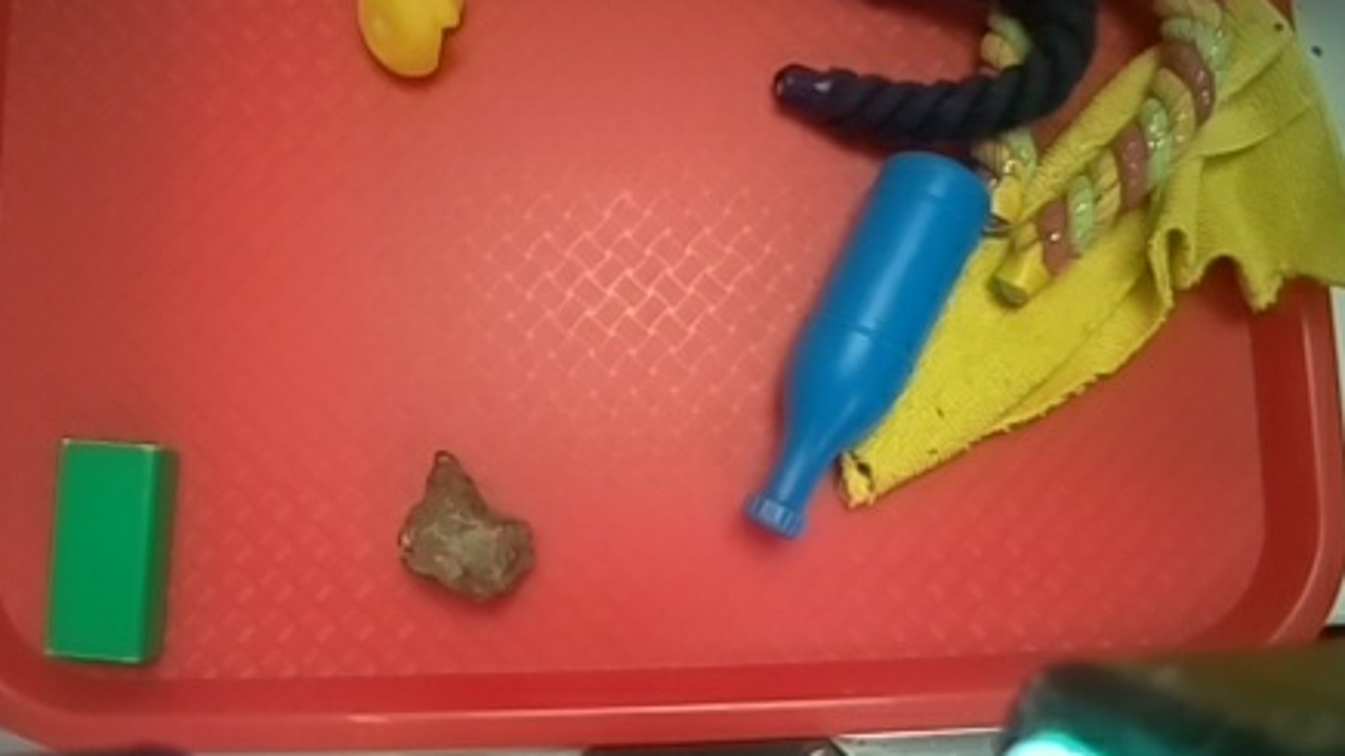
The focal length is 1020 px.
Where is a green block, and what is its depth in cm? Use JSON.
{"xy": [109, 547], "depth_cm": 27.7}
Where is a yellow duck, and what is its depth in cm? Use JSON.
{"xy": [405, 13], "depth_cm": 28.1}
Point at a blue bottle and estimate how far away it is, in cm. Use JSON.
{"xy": [865, 334], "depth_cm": 27.8}
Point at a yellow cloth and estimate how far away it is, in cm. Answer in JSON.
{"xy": [1149, 254], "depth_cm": 29.2}
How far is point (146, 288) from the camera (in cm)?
29.6
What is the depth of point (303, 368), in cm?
29.5
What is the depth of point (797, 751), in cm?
26.6
